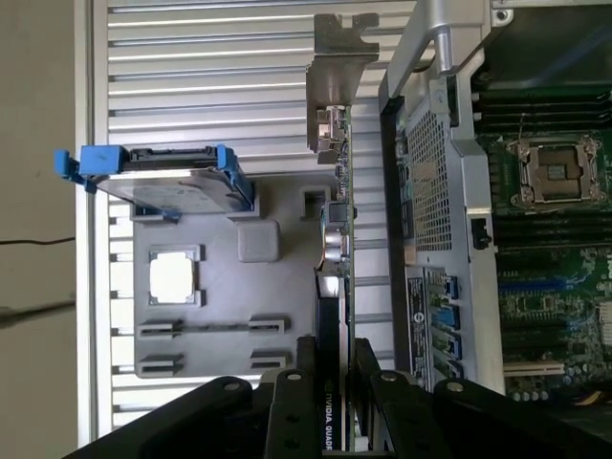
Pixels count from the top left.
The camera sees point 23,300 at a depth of 46.5 in.
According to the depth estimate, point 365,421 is 4.8 in from the camera.
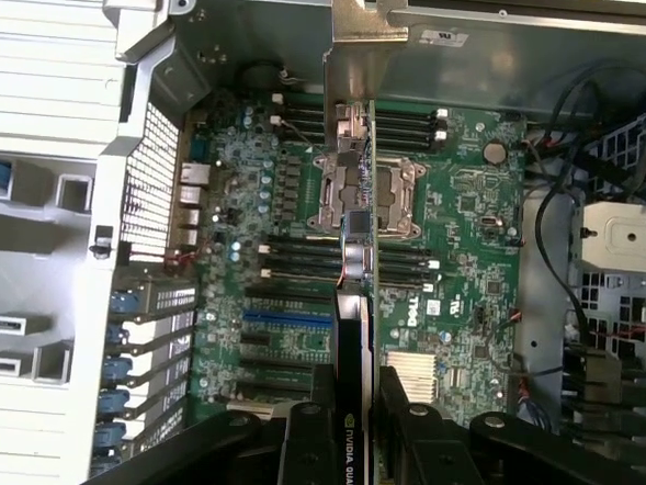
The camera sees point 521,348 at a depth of 15.5 in.
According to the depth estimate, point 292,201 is 15.4 in from the camera.
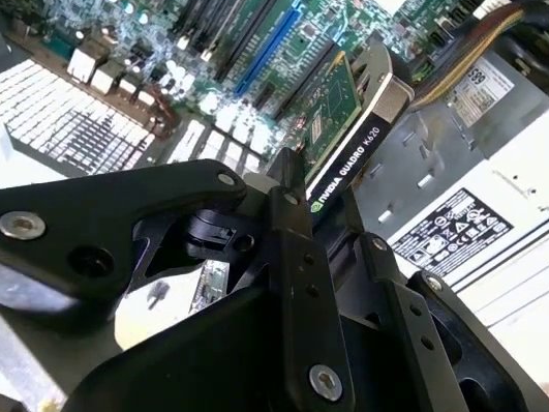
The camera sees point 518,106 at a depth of 9.2 in.
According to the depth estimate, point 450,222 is 10.1 in from the camera.
